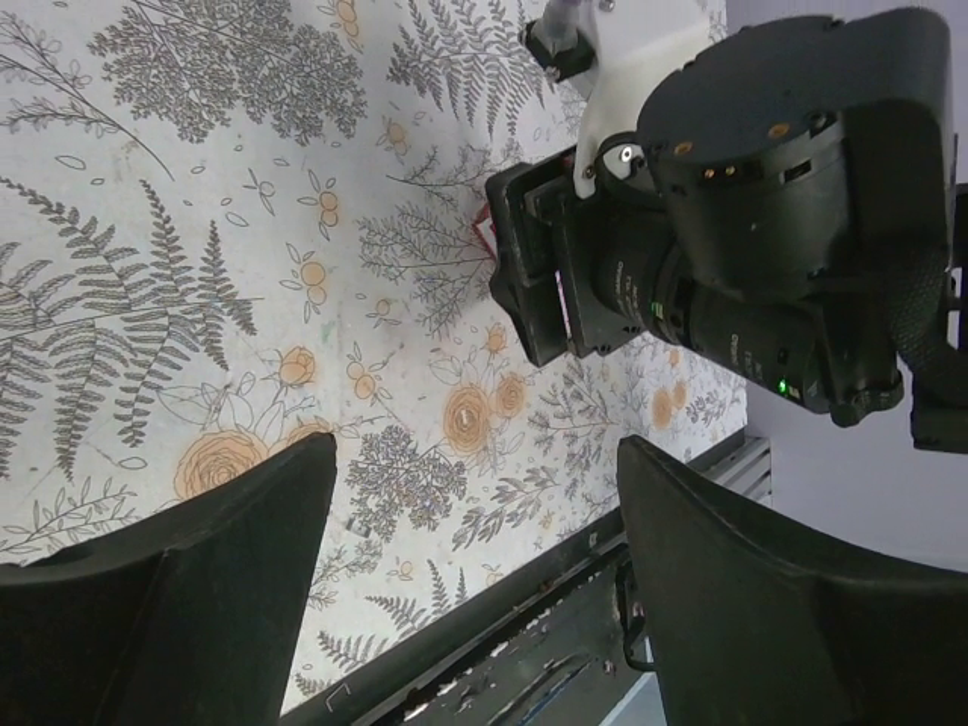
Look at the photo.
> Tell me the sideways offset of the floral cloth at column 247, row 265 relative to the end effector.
left: 0.098 meters
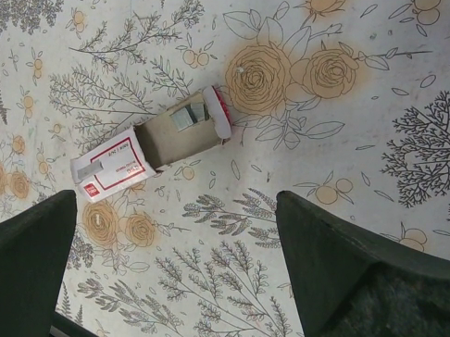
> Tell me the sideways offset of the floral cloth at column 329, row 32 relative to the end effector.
right: 0.081 meters
